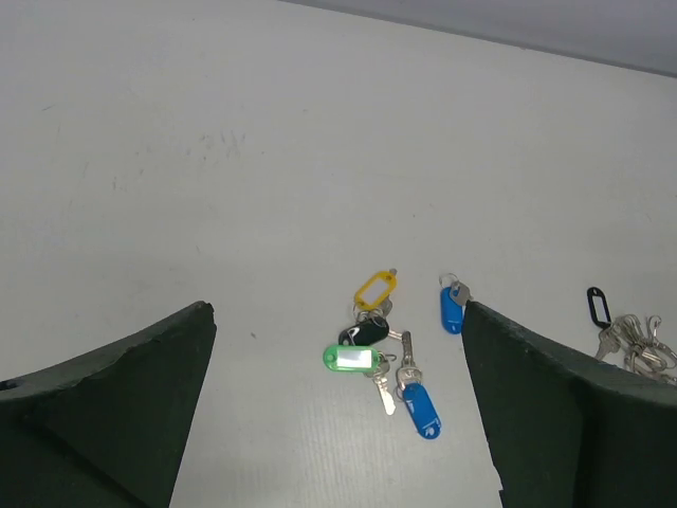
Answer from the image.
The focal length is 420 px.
Q: In a straight line, is the silver key @ (x=379, y=378) more than 100 mm from where the gripper's fingertips are? Return JSON.
A: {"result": true}
Q: do the fingertips undershoot the green-capped key @ (x=342, y=359) when the gripper goes 32 mm forward? Return JSON.
A: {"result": true}
